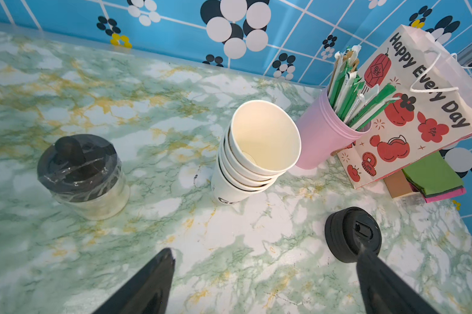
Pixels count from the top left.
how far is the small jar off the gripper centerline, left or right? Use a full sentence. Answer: The horizontal offset in the image from the tool tip to the small jar is 17.4 cm to the left.
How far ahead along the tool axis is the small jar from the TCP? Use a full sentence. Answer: The fingertips would draw level with the small jar after a forward move of 10.4 cm.
